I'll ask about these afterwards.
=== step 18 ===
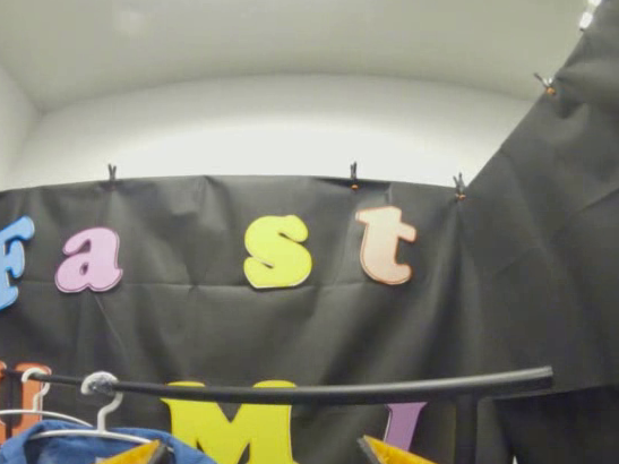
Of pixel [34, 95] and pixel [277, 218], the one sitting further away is pixel [34, 95].
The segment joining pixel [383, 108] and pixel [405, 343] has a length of 1.6 meters.
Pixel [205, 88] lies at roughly 2.2 meters from the camera.
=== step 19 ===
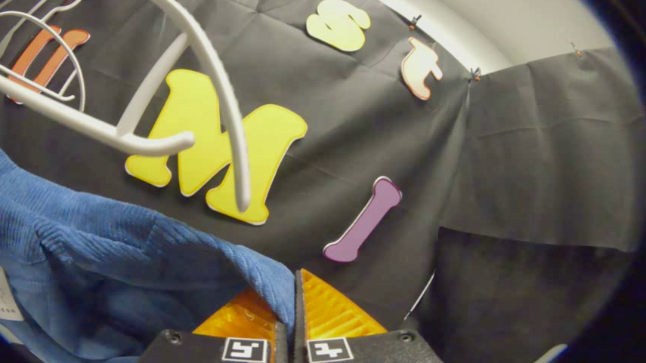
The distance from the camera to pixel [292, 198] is 0.5 meters.
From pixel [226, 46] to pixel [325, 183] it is 0.5 meters.
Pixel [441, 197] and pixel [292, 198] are 0.5 meters apart.
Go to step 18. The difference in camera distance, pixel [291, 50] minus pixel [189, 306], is 1.2 meters.
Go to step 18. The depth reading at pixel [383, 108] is 2.0 meters.
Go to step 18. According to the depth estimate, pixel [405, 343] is 0.9 meters from the camera.
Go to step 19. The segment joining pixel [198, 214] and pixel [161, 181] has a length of 0.1 meters.
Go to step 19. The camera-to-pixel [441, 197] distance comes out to 0.8 meters.
